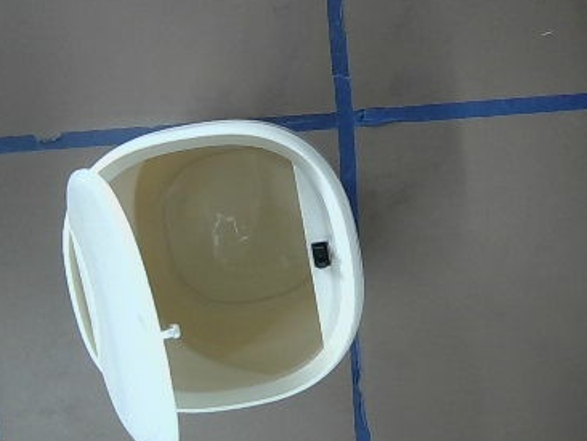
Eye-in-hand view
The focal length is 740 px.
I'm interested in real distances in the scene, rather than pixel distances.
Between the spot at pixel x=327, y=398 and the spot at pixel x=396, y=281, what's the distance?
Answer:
approx 0.090 meters
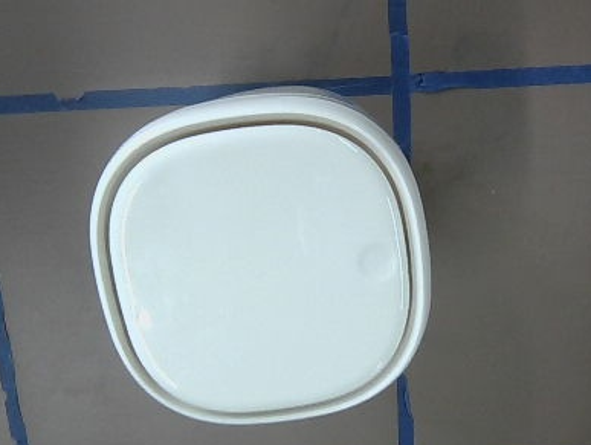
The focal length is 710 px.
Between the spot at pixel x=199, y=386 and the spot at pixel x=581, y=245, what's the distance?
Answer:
approx 0.241 meters
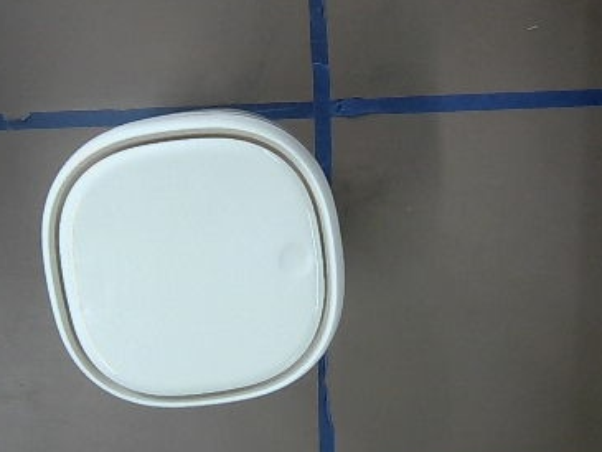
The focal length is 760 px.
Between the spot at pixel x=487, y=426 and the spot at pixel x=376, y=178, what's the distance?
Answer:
approx 0.180 meters
